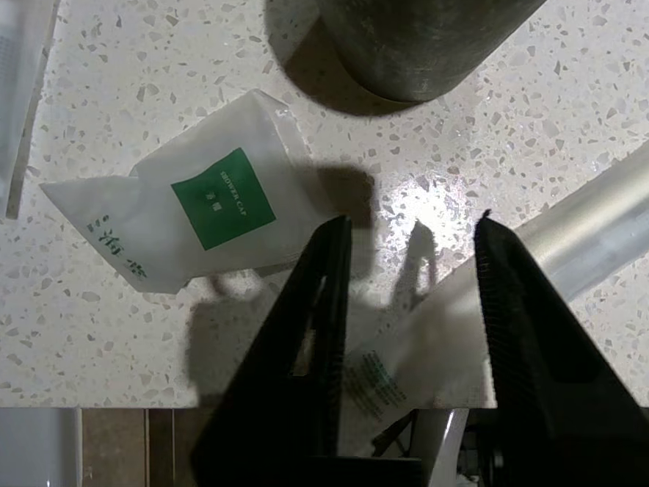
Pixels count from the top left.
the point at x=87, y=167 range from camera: 19.7cm
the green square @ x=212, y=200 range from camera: 16.5cm
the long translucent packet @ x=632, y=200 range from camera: 17.1cm
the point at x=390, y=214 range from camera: 18.8cm
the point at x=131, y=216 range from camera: 16.3cm
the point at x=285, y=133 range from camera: 18.3cm
